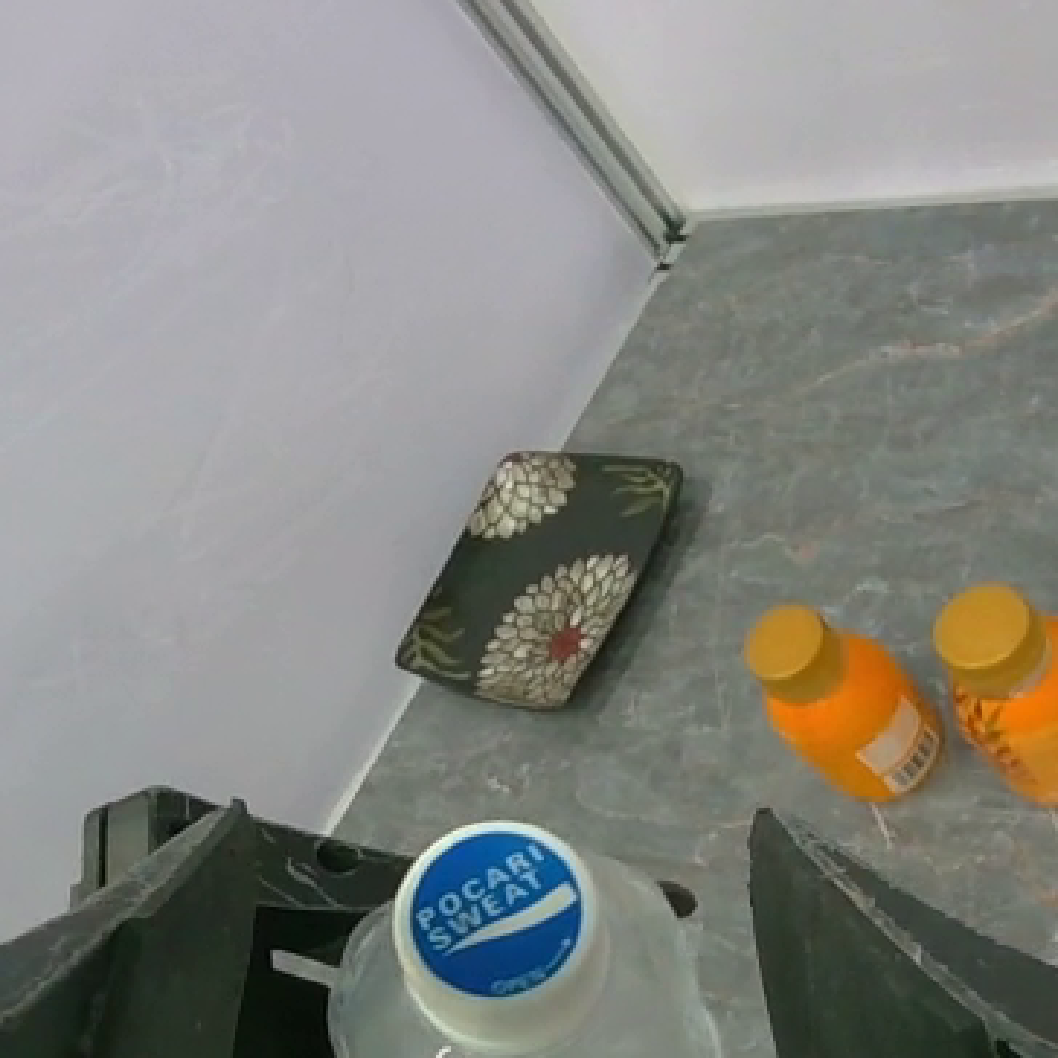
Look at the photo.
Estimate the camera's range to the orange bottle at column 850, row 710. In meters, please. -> 0.514 m
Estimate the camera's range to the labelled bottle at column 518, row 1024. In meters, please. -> 0.165 m
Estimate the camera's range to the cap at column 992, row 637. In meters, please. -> 0.444 m
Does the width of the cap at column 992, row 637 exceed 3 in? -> No
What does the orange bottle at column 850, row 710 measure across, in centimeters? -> 6.0 cm
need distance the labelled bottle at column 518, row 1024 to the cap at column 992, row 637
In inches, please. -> 13.5 in
